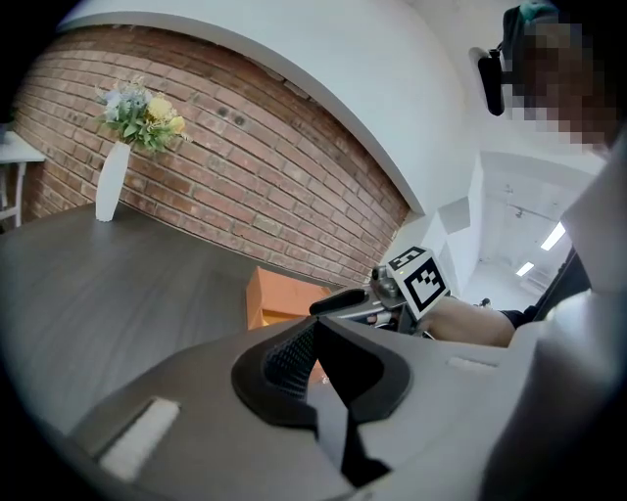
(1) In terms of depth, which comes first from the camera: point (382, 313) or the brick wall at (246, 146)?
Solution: point (382, 313)
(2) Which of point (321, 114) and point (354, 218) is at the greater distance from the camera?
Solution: point (354, 218)
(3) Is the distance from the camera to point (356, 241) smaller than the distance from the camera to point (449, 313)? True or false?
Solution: false
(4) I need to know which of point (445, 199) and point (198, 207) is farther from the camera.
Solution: point (445, 199)
